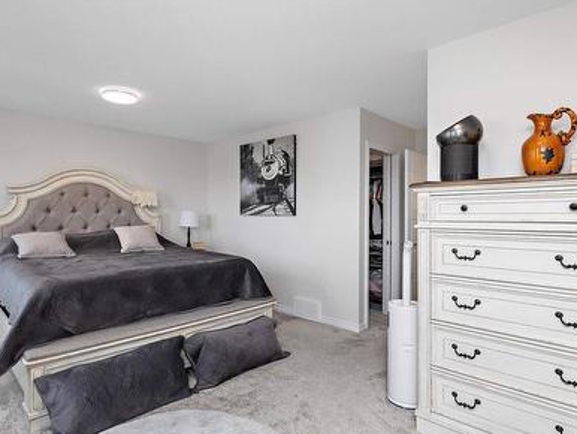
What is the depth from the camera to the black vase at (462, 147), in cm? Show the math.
Edge pixels: (467, 115), (467, 180)
Real size across the line of sight ≈ 34.9 cm
Apparent size = 180 - 115 = 65 px
Focal length ≈ 350 px
Distance from the camera = focal length · real size / apparent size = 350 · 34.9 / 65 = 187.9 cm
